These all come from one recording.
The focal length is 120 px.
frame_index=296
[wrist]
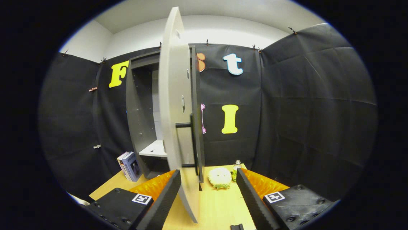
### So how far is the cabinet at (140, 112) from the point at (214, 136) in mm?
663 millimeters

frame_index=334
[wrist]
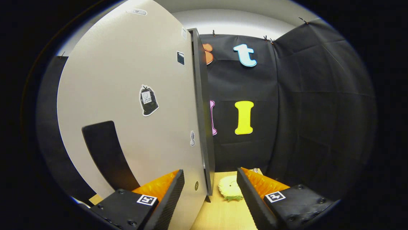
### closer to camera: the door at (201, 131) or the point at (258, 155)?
the door at (201, 131)

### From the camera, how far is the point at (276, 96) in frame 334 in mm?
831 millimeters

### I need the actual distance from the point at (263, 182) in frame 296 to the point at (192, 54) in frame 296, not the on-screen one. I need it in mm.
562 millimeters

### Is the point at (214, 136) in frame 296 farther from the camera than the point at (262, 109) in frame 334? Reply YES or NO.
YES

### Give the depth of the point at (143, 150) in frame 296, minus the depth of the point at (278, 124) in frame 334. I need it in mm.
-255 millimeters

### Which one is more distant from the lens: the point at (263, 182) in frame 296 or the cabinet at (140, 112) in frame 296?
the cabinet at (140, 112) in frame 296

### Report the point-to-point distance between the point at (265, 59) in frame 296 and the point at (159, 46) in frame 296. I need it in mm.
1037 millimeters

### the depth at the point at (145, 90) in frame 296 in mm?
695 millimeters

